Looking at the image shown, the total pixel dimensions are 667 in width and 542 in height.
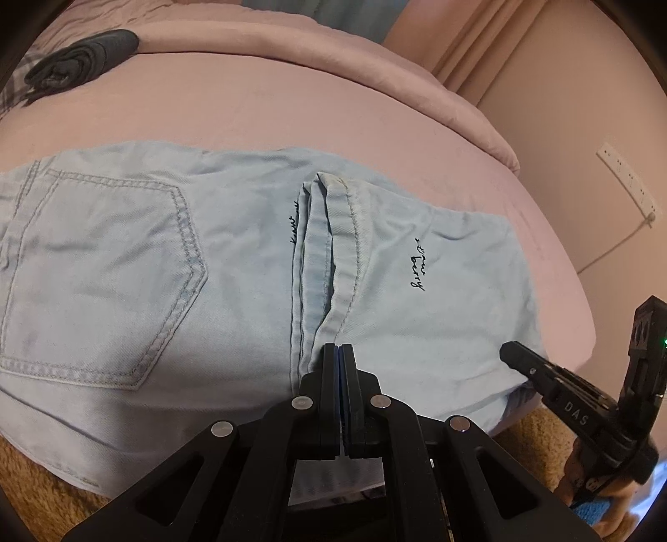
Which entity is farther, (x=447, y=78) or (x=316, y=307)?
(x=447, y=78)

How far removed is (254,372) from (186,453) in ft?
0.174

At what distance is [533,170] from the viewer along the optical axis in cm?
75.9

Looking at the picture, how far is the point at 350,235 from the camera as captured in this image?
15.0 centimetres

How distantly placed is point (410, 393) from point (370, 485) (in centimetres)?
5.2

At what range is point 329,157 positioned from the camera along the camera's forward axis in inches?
7.17

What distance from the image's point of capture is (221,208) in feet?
0.432

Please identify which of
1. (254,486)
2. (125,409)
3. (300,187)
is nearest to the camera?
(254,486)

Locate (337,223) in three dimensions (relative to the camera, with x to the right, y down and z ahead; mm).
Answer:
(4, -36, 150)

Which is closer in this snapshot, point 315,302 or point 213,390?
point 213,390

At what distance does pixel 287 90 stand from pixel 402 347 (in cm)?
39.1

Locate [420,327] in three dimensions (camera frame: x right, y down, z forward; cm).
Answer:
(5.3, 2.5, 14.3)

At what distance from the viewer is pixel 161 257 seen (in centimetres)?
10.6

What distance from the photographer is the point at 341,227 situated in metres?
0.150

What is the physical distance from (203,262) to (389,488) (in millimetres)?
117

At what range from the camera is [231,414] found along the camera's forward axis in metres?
0.090

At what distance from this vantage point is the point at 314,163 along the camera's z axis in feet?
0.570

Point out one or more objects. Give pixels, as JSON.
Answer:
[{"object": "rolled dark garment", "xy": [83, 58]}]
